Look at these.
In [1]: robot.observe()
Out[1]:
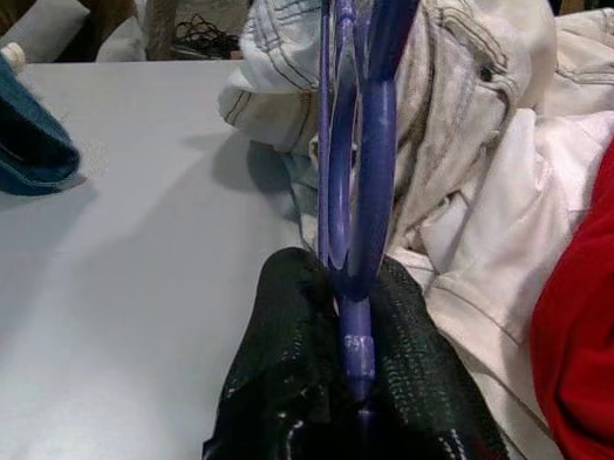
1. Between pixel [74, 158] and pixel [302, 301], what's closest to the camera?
Pixel [302, 301]
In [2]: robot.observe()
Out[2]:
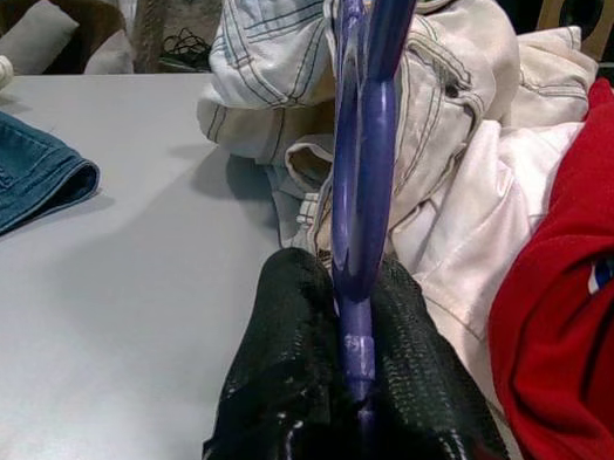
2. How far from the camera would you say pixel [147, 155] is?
Approximately 417 mm
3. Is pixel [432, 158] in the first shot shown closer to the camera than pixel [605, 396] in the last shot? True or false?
False
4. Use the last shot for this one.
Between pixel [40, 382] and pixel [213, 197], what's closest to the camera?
Pixel [40, 382]
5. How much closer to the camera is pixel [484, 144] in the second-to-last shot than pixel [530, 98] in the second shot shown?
97 mm
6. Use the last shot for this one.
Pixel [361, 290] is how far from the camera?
Approximately 68 mm
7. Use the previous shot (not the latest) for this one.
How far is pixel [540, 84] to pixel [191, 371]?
Approximately 254 mm
